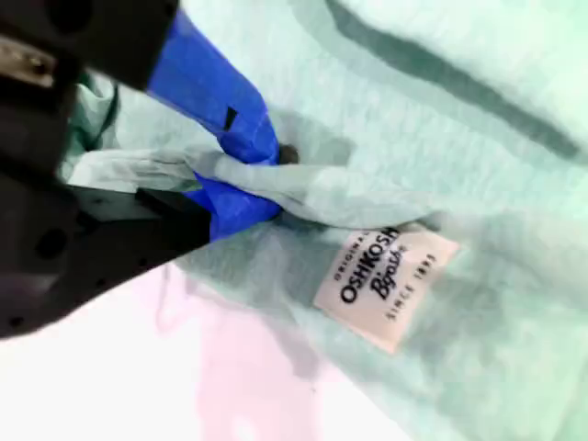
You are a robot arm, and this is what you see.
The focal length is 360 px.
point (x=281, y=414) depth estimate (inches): 5.1
